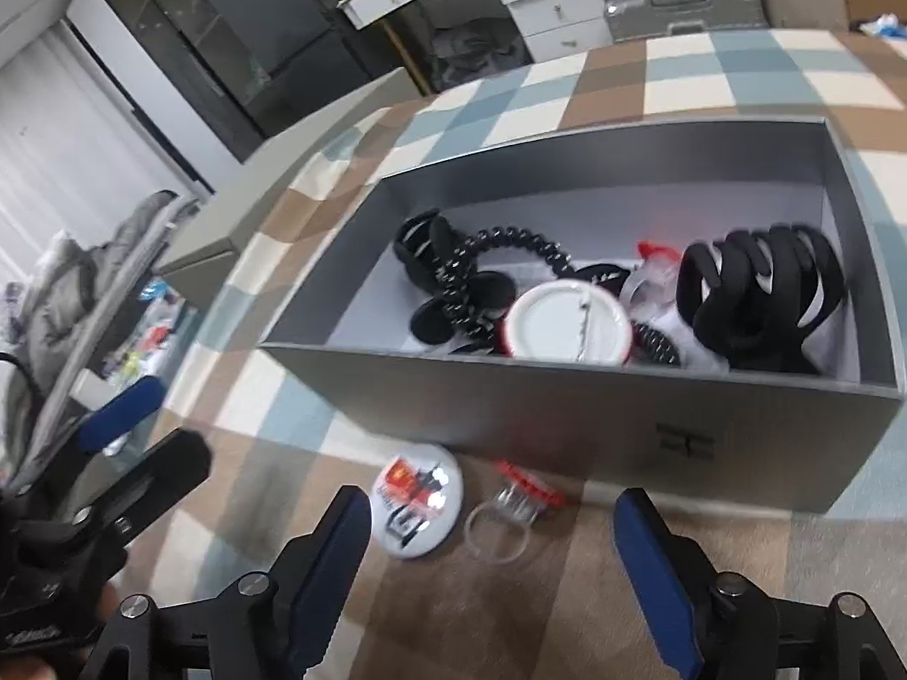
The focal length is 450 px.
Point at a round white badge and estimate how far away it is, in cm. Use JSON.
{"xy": [569, 330], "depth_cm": 14.0}
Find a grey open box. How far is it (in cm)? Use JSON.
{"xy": [626, 414], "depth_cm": 8.8}
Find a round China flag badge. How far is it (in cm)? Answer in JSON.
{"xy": [419, 510], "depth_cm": 14.6}
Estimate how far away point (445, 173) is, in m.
0.167
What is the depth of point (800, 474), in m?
0.081
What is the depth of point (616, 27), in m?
0.954
